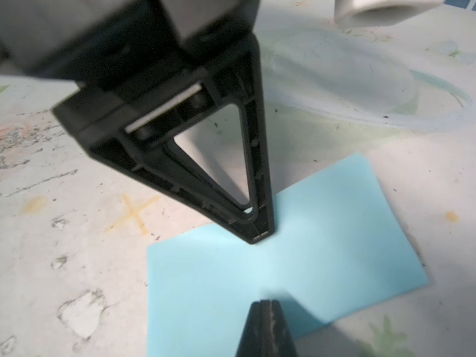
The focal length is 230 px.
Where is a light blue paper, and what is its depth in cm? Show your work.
Pixel: (336, 260)
Endpoints: (148, 319), (394, 217)
Size in pixels = √((394 - 148)² + (319 - 217)²) = 266 px
Actual size ≈ 12.8 cm
Distance = focal length × actual size / size in pixels = 230 × 12.8 / 266 = 11.1 cm
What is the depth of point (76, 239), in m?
0.12
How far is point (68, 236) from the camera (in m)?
0.13
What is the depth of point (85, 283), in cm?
11.1
